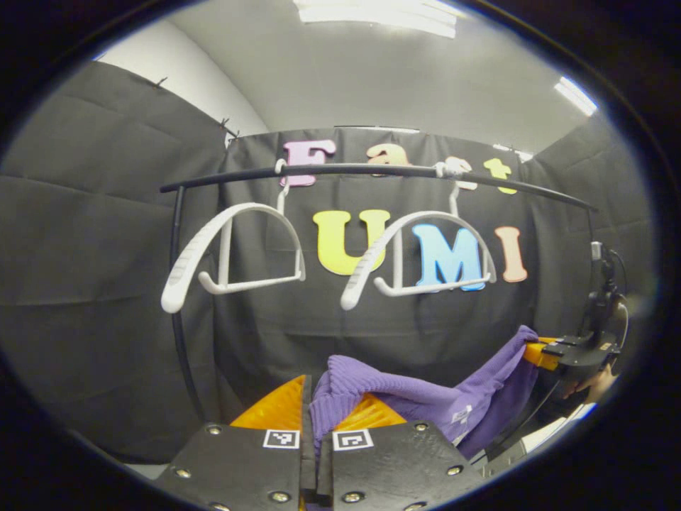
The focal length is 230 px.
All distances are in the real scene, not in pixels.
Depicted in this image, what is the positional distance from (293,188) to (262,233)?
0.274 meters

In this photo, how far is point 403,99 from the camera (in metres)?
1.738

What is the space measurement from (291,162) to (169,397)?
1.373m

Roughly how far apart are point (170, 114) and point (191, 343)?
1.200 m

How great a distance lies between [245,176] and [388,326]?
26.68 inches

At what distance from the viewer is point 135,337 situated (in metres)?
0.508

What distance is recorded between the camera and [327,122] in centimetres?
228.9

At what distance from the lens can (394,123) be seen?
2.162m

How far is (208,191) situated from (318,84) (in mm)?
1781

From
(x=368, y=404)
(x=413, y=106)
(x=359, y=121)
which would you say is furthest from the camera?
(x=359, y=121)

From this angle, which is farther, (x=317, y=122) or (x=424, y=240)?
(x=317, y=122)

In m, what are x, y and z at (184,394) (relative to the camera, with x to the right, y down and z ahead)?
(-0.650, 0.701, 0.626)

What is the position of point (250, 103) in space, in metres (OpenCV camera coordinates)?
(-0.914, -1.916, 1.808)

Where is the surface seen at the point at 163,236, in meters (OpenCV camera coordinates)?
(-0.702, -0.089, 0.704)

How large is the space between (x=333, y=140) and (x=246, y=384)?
135.2 centimetres

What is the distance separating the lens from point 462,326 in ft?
2.357

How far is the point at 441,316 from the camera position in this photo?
737mm

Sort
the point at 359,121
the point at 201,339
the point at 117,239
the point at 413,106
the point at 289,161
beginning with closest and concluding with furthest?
the point at 117,239, the point at 201,339, the point at 289,161, the point at 413,106, the point at 359,121

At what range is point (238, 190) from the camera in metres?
1.018

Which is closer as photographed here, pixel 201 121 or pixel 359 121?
pixel 201 121

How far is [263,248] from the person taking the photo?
0.892 m

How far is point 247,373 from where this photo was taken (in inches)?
28.06

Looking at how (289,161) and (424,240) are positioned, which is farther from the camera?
(289,161)
